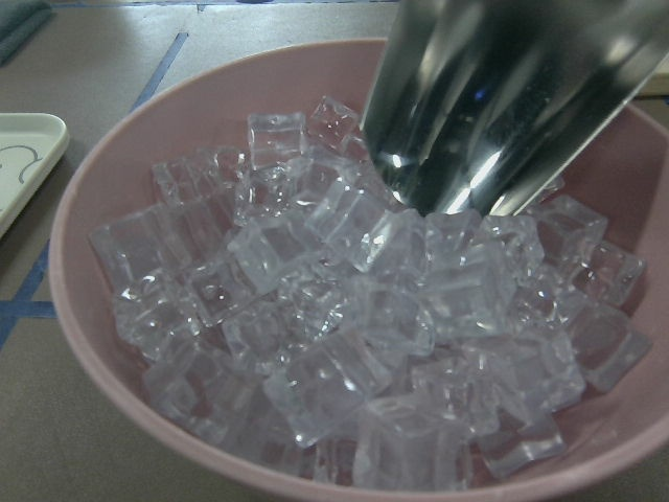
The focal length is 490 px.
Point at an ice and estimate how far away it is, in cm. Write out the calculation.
Location: (305, 400)
Endpoints: (284, 416), (371, 352)
Apparent span = sqrt((371 - 284)**2 + (416 - 352)**2) = 108 px
Actual span ~ 3.3 cm
Depth = focal length * actual span / apparent span = 490 * 3.3 / 108 = 15.0 cm
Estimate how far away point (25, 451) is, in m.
0.19
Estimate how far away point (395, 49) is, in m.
0.20
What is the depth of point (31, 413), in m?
0.20
